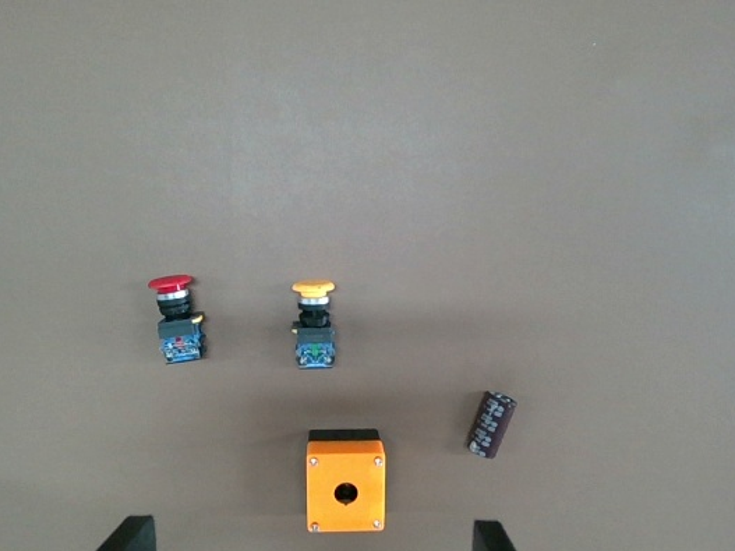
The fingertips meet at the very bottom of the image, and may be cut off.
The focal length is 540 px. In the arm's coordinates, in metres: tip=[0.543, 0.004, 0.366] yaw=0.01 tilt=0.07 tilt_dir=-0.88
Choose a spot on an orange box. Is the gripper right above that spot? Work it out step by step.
Orange box: at (346, 459)
Spot straight below the gripper: (323, 339)
Error right in the picture ≈ 0.019 m
Error up in the picture ≈ -0.106 m
Picture right, in the arm's axes = (cos(yaw), sin(yaw)) = (cos(0.01), sin(0.01)) = (1.000, 0.010)
Picture up, in the arm's axes = (-sin(yaw), cos(yaw)) = (-0.010, 1.000)
Move = error right * picture right + error up * picture up = 0.019 * (1.000, 0.010) + (-0.106) * (-0.010, 1.000) = (0.020, -0.106) m
Target = tip + move = (0.543, 0.004) + (0.020, -0.106) = (0.563, -0.102) m
Distance to move = sqrt(0.020^2 + (-0.106)^2) = 0.108 m
Lined up (within 0.02 m)? 0.108 >= 0.02, so no
